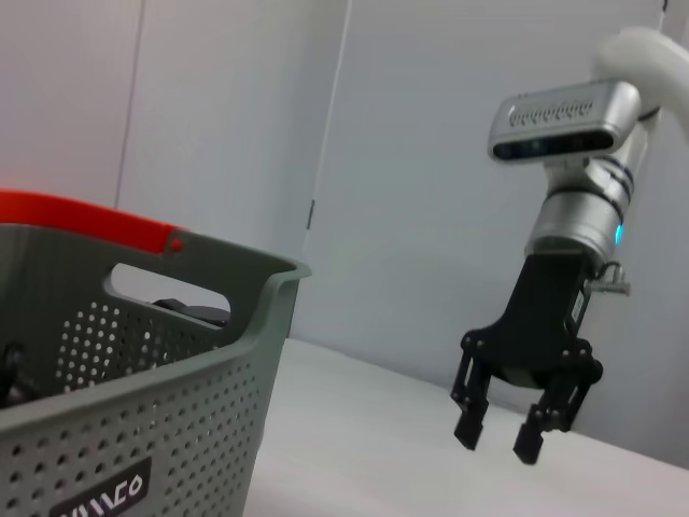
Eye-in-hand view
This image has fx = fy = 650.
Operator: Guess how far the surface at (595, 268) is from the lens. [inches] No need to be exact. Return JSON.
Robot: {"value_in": 17}
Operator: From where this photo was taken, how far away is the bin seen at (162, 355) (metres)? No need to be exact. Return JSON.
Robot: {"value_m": 0.48}
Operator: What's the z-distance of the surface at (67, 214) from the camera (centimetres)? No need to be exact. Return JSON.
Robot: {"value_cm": 51}
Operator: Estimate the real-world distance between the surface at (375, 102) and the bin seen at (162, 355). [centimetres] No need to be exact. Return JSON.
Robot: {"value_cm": 54}
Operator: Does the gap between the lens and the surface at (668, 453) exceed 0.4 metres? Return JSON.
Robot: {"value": true}
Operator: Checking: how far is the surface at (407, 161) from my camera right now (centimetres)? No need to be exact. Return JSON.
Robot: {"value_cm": 90}
